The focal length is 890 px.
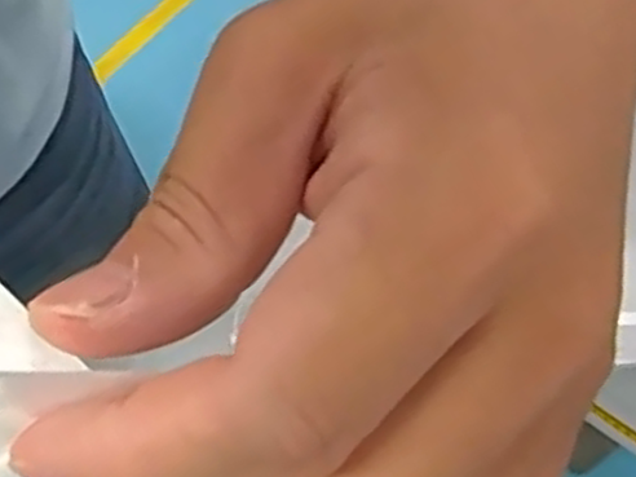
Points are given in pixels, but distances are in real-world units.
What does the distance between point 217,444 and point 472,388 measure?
35 mm

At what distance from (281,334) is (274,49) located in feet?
0.173

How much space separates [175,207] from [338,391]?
0.047 m

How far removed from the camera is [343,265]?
0.109 metres

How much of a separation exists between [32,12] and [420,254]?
16.73 inches

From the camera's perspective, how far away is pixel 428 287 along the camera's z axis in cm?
10.7

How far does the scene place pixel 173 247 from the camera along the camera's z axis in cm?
13.7

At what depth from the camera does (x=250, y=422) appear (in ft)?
0.344

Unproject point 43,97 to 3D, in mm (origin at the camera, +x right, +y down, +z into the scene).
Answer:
(-153, -78, 513)

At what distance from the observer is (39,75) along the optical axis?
1.639 ft

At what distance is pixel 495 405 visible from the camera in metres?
0.122

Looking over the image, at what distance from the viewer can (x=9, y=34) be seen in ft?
1.530

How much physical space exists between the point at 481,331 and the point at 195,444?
0.039 m

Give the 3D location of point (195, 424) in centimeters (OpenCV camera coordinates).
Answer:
(-1.5, 2.3, 10.8)

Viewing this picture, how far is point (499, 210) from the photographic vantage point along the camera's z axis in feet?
0.370

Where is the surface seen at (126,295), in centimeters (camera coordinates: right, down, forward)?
(-2.8, 0.8, 13.2)

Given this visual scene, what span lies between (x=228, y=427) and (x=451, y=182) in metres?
0.041

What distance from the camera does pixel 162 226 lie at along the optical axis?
0.453 feet
